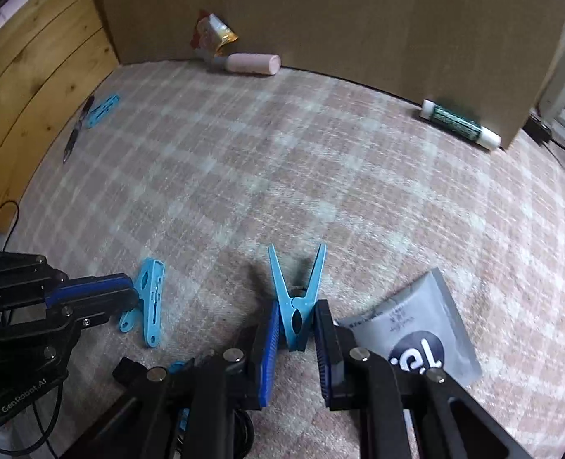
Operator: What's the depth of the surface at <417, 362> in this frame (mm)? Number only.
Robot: 100
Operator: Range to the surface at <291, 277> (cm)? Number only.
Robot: 12.9
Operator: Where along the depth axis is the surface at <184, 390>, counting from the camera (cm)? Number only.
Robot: 6.3
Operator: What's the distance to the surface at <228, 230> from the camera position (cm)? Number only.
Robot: 14.5
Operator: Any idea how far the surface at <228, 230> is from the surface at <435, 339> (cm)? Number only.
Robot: 12.8
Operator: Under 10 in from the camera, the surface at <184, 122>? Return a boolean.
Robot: True
